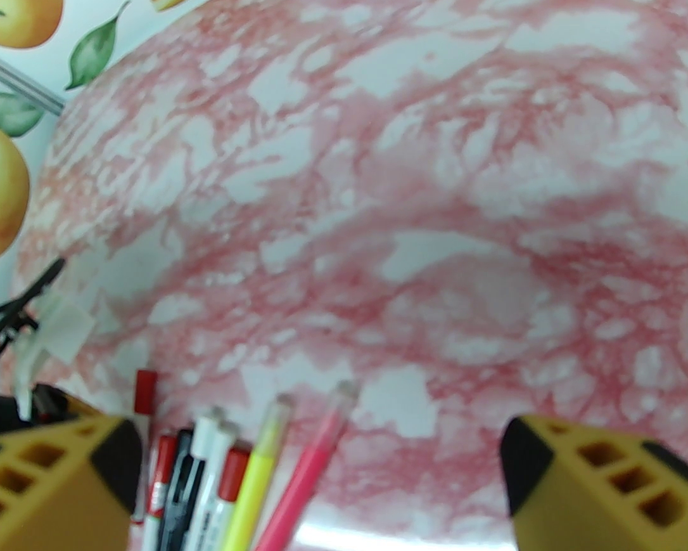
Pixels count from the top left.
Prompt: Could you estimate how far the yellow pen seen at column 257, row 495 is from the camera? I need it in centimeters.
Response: 24

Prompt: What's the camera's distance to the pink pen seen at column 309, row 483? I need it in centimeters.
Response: 22

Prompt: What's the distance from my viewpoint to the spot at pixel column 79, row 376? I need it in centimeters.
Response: 38

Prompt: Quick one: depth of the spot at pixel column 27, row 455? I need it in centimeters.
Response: 6

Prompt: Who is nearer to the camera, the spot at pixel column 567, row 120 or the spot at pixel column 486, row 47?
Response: spot at pixel column 567, row 120

